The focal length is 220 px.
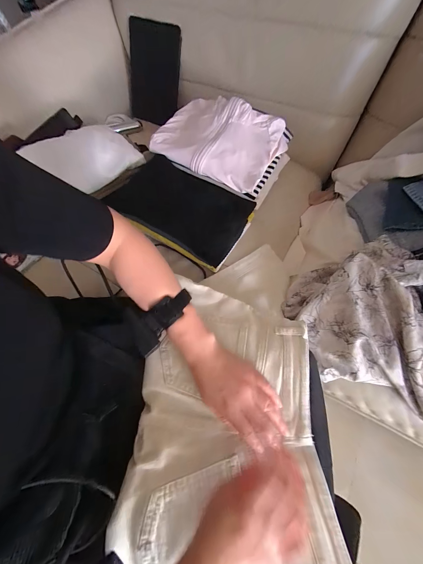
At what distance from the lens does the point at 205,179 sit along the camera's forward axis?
0.541m

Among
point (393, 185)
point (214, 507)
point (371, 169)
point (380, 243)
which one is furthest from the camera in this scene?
point (371, 169)

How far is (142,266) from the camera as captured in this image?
0.964 feet

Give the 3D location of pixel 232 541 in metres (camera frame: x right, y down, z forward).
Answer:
(0.020, 0.245, 0.207)

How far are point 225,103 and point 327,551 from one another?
2.587 feet

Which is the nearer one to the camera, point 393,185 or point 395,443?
point 393,185

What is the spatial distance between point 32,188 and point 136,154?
432 millimetres

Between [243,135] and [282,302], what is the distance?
1.323 ft

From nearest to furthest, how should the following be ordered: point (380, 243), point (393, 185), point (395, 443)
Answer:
point (380, 243) → point (393, 185) → point (395, 443)

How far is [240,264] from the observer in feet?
1.661

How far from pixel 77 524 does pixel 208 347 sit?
26.2 centimetres

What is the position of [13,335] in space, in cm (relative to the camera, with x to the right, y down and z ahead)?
(-23.3, 6.3, 25.9)

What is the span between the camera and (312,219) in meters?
0.612

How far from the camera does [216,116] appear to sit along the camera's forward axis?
537 millimetres

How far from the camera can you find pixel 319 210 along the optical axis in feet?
2.050

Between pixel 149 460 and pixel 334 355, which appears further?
pixel 334 355

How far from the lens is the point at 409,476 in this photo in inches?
29.88

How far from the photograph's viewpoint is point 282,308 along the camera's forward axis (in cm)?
46.3

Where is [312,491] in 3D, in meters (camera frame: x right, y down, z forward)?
(0.121, 0.251, 0.264)

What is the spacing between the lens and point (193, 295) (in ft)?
1.281

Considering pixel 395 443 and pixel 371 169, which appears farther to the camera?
pixel 395 443

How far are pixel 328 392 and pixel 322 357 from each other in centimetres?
10.1

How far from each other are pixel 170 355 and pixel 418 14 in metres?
0.881
